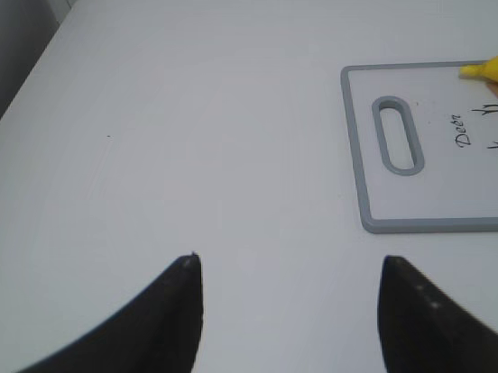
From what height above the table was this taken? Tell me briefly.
It's 0.337 m up.
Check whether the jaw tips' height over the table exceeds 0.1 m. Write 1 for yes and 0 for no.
1
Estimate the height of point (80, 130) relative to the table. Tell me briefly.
It's 0.000 m up.
